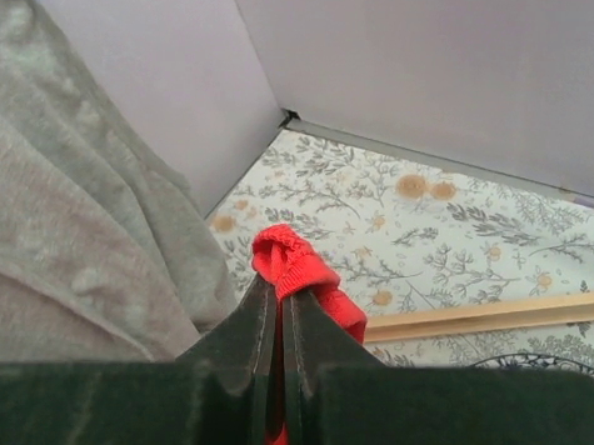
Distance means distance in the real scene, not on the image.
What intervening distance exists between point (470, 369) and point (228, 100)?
0.719 metres

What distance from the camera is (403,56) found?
0.581 m

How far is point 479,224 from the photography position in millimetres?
573

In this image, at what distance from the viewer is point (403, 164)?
0.662 m

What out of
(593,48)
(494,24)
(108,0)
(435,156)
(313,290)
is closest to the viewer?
(313,290)

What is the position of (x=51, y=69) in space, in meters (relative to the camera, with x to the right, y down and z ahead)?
(-0.173, -0.108, 0.340)

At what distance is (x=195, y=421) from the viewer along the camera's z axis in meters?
0.034

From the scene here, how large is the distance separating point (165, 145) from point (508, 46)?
42.8 cm

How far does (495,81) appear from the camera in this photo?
533 mm

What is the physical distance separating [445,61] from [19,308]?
483 mm

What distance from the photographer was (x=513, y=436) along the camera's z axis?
0.104 ft

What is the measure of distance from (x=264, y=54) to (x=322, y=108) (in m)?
0.116

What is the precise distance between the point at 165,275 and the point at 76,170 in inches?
4.44

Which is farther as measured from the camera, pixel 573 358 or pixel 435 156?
pixel 435 156

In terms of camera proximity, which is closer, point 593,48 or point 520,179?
point 593,48

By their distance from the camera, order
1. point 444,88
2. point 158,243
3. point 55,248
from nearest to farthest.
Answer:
point 55,248, point 158,243, point 444,88

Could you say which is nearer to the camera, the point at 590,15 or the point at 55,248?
the point at 55,248

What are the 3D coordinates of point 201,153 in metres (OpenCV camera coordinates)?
(-0.139, -0.101, 0.712)

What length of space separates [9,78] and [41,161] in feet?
0.188

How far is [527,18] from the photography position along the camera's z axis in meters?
0.461

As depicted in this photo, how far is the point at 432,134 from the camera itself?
2.124 feet

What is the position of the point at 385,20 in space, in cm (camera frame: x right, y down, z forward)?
(10.0, -22.9, 55.5)

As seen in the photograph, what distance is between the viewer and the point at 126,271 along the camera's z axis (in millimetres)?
378
